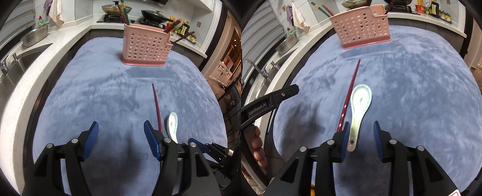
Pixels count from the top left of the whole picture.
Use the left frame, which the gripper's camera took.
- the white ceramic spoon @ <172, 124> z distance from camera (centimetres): 20
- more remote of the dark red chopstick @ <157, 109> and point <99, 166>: dark red chopstick @ <157, 109>
